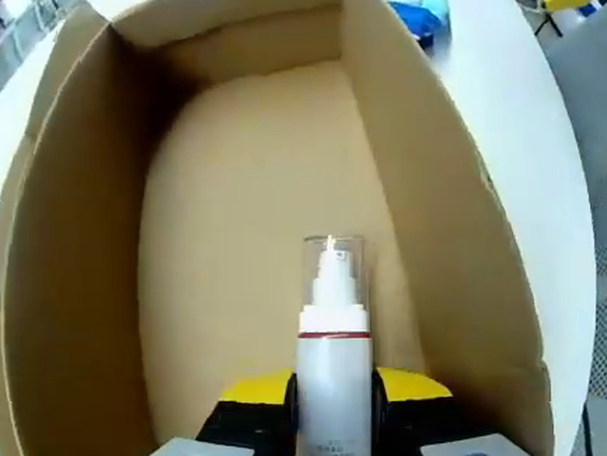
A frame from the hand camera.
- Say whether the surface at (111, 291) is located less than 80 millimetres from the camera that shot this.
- nope
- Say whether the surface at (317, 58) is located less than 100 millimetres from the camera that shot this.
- nope
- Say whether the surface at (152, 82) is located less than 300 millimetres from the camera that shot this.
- yep
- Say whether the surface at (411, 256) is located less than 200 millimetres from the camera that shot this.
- yep
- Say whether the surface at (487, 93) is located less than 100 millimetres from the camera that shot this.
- nope
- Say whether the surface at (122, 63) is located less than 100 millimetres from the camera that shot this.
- nope
